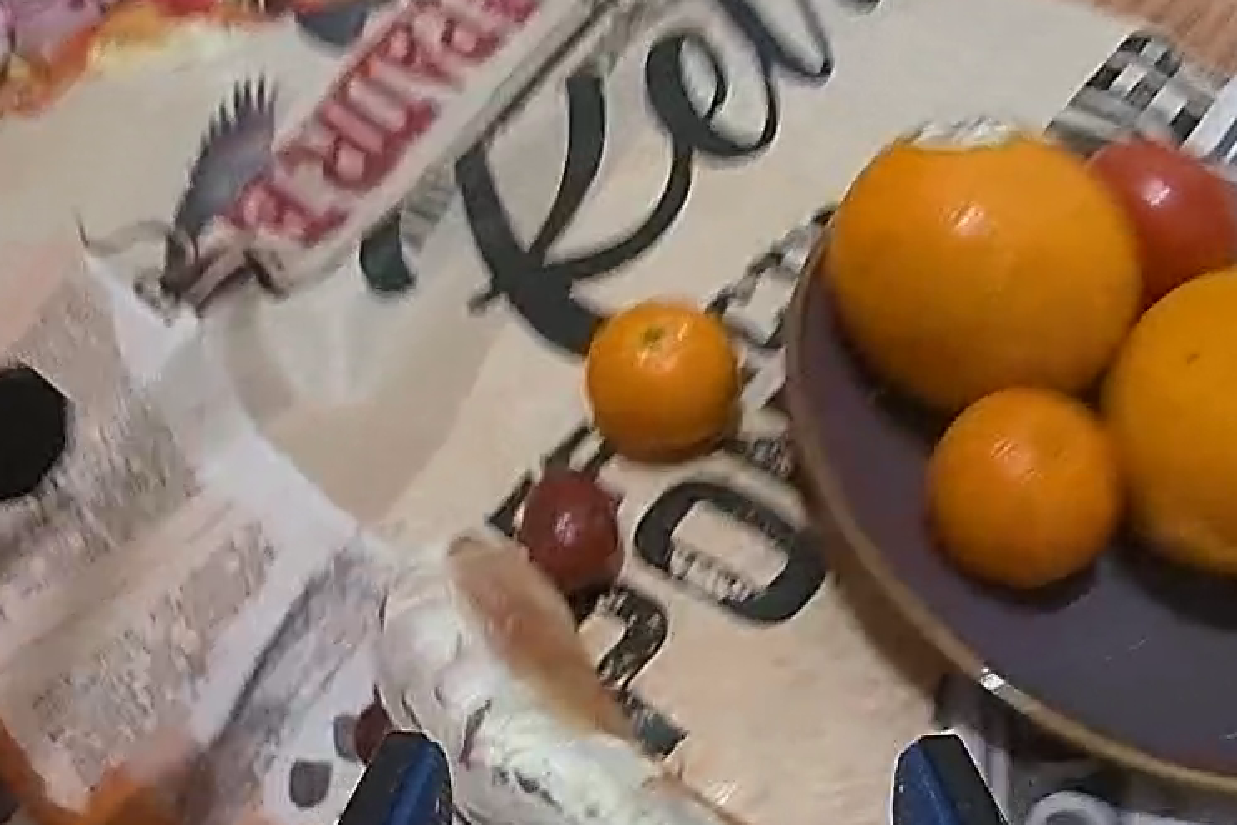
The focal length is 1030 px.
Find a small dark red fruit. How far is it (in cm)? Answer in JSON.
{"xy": [569, 528], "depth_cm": 20.6}
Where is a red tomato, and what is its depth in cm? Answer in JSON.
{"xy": [1168, 207], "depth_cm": 21.5}
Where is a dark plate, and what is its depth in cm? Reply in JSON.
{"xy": [1177, 692], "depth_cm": 17.9}
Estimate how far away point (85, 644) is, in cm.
19.8
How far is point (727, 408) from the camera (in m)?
0.224
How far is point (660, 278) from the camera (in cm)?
26.3
